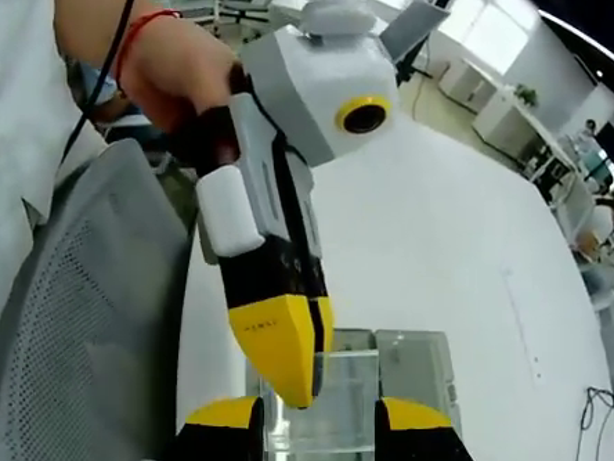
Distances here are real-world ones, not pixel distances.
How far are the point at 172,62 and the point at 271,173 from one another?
0.084 m

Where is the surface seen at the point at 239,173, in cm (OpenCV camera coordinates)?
(-2.4, -2.1, 10.4)

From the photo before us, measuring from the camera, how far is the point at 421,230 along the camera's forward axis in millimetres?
486

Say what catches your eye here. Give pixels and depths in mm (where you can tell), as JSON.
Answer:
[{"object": "box", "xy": [332, 454]}, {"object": "divider", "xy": [353, 389], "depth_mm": 111}, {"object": "grey mesh chair", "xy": [85, 320]}]

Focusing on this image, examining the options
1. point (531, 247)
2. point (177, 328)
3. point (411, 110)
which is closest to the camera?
point (177, 328)

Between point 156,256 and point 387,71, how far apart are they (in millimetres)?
271

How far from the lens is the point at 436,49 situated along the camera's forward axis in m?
3.776

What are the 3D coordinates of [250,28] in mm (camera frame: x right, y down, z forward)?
(-710, -2552, 2979)

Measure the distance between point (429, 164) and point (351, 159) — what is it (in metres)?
0.236

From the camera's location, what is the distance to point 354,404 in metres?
0.109

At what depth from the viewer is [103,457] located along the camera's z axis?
0.139 meters

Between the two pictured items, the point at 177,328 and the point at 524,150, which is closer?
the point at 177,328

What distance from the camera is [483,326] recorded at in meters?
0.403

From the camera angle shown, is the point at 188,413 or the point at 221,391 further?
the point at 221,391

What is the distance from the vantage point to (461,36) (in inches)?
138.54

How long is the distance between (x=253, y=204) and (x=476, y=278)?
496 millimetres

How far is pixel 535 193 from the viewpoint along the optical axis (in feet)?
3.048

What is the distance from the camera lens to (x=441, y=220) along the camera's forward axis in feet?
1.734
